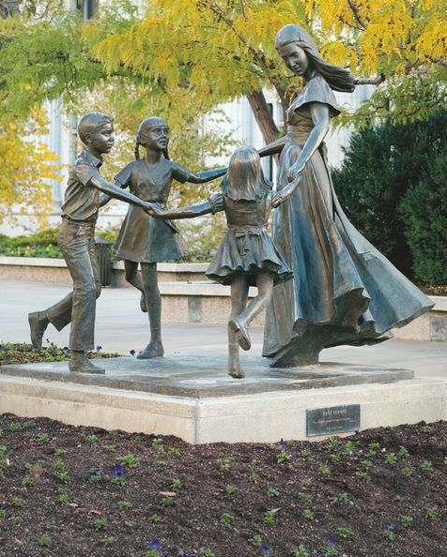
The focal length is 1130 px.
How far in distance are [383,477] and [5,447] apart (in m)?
2.05

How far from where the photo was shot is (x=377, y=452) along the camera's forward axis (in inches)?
256

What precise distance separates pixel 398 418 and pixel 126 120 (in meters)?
19.4

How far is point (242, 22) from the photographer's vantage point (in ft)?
40.0

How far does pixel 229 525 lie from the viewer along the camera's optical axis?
5.15m

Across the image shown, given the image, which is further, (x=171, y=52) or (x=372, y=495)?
(x=171, y=52)

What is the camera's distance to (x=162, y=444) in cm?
619

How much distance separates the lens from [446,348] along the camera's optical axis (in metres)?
12.2

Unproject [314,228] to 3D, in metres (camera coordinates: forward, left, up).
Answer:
(7.43, -0.60, 0.33)

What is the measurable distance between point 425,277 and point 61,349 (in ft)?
17.5

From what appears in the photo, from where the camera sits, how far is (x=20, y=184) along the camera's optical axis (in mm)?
30474

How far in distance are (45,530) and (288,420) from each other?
203 cm

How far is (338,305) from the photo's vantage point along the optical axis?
723 centimetres

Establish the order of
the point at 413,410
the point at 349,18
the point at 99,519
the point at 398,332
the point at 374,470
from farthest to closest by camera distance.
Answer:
the point at 398,332 > the point at 349,18 > the point at 413,410 > the point at 374,470 > the point at 99,519

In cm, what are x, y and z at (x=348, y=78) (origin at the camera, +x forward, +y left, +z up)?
(769, -85, 137)

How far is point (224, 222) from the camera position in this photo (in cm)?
2600

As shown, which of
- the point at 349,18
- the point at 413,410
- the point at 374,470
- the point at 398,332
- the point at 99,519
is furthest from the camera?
the point at 398,332

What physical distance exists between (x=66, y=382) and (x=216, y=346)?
4.85m

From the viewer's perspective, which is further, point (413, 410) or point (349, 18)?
point (349, 18)

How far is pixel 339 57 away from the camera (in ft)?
35.9

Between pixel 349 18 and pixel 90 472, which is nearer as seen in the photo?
pixel 90 472

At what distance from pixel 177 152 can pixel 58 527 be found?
21560 millimetres

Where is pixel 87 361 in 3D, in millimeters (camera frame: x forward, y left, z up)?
(7173, 862, -528)
